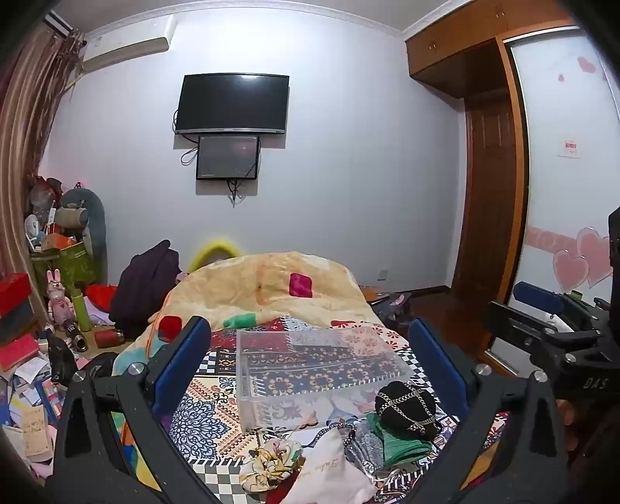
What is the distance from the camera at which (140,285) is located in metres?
0.690

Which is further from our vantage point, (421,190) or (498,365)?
(421,190)

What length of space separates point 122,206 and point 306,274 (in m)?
1.407

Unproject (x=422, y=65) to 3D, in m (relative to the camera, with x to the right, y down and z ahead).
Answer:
(0.932, -1.529, 1.358)

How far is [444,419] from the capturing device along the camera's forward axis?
268 millimetres

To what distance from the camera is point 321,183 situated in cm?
161.2

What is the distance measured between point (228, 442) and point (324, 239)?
61.04 inches

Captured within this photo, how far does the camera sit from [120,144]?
1.142 m

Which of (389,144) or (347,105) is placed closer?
(347,105)

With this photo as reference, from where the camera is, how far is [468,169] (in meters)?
1.830

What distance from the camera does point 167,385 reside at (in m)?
0.065

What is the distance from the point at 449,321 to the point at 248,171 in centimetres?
189.5

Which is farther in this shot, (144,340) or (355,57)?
(355,57)

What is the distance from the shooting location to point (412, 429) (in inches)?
7.70

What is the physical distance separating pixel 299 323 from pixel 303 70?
1675 mm

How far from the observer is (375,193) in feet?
5.705

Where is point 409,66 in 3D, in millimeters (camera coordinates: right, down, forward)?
(897, -1658, 1539)
